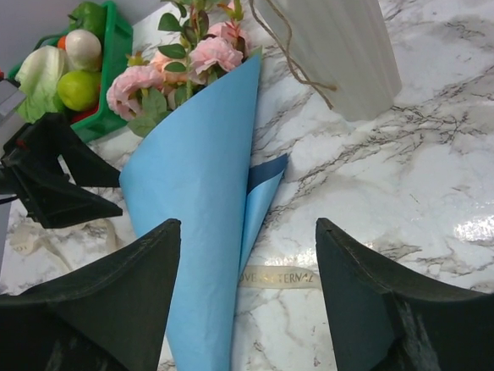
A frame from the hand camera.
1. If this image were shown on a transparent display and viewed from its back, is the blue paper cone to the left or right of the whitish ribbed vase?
right
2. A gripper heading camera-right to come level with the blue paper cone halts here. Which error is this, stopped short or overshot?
overshot
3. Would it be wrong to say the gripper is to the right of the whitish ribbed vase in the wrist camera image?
yes
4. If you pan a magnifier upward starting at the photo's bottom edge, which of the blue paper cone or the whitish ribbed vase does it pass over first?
the blue paper cone
